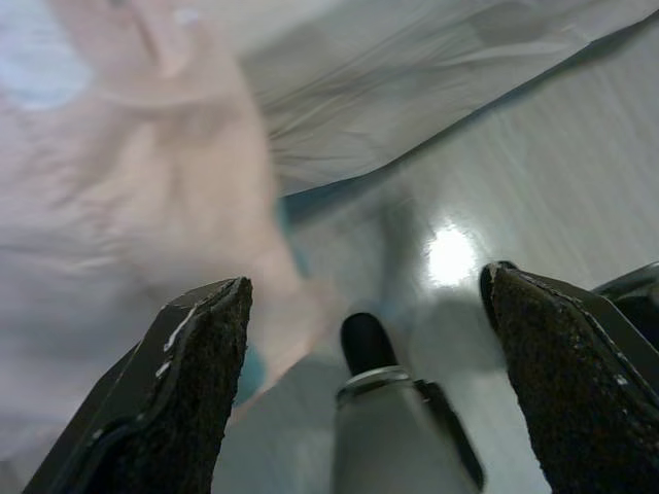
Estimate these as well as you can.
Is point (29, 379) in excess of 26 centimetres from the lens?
no

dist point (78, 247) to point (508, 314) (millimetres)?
My estimate is 118 millimetres.

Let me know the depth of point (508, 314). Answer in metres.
Around 0.098 metres.

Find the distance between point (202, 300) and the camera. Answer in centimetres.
That's 8.6 centimetres.

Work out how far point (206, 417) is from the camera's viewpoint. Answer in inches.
It's roughly 3.1 inches from the lens.

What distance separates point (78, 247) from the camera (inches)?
Its depth is about 4.7 inches.

